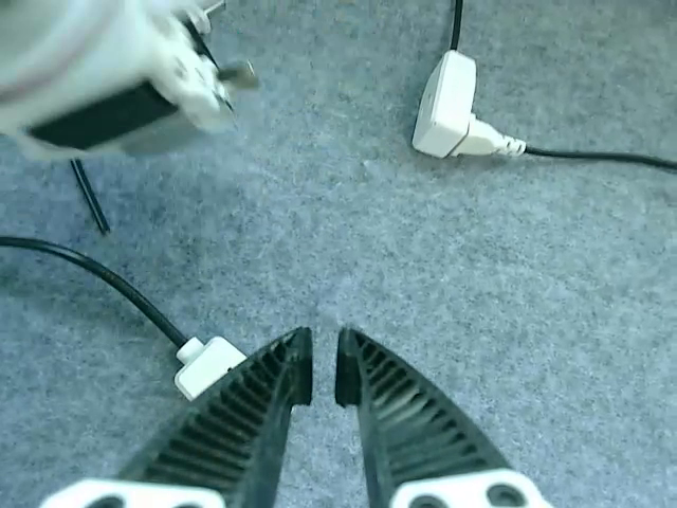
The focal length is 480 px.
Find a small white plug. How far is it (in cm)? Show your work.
Pixel: (207, 362)
Edges: (175, 382), (228, 341)
Apparent size = sqrt((228 - 175)**2 + (382 - 341)**2) = 67 px
Physical size ~ 2.7 cm
Distance from the camera = focal length * physical size / apparent size = 480 * 2.7 / 67 = 19.3 cm
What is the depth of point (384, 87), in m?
0.268
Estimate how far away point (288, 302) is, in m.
0.233
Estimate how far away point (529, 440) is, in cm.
23.7
